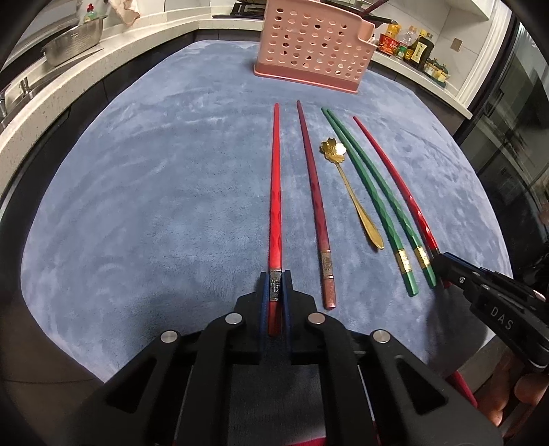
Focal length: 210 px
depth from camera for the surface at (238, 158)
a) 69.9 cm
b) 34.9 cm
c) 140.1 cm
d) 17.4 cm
d) 17.4 cm
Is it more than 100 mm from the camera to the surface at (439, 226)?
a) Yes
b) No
a) Yes
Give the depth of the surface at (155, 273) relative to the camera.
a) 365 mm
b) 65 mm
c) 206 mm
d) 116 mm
d) 116 mm
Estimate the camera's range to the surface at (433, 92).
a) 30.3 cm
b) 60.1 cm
b) 60.1 cm
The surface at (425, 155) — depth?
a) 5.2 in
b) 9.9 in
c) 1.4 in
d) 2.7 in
b) 9.9 in
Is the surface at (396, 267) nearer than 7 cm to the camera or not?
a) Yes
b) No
b) No
